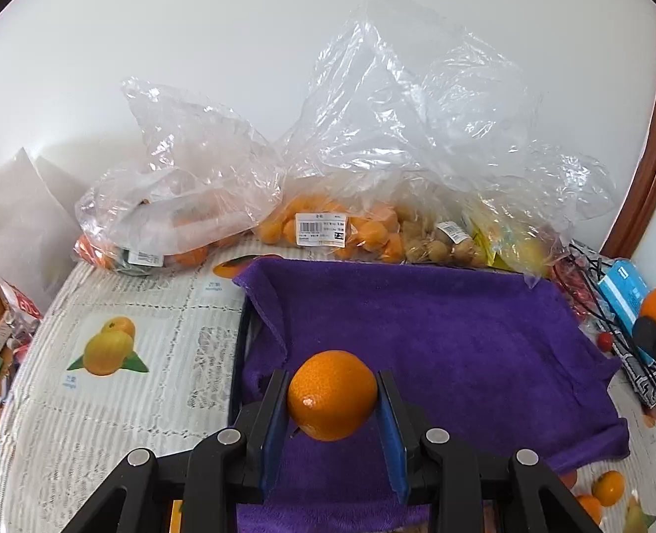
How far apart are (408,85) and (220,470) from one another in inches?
7.05

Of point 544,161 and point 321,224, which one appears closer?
point 544,161

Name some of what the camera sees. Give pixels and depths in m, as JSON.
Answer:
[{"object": "dark tray", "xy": [240, 349], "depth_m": 0.202}, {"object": "purple towel", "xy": [461, 349], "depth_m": 0.252}, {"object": "smooth orange", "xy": [332, 396], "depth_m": 0.092}, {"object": "patterned tablecloth", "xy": [104, 418], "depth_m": 0.164}]

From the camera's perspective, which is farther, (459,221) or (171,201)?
(459,221)

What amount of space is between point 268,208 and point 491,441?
243 millimetres

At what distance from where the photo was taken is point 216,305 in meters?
0.266

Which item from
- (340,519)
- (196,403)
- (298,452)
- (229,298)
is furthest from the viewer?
(229,298)

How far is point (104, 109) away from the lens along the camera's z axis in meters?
0.312

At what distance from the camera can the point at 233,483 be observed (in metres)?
0.057

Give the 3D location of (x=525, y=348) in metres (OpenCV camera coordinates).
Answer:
(0.203, 0.078, 0.256)

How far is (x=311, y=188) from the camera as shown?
0.296 metres

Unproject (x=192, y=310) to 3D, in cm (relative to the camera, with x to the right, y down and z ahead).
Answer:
(-12.5, 3.8, 25.9)

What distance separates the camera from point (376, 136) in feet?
0.546

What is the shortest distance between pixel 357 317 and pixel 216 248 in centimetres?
17.5

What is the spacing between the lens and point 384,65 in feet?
0.480

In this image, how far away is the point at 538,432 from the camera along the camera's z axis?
18.5 cm

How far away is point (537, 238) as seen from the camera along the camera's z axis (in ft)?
0.794

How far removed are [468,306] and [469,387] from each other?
0.332ft
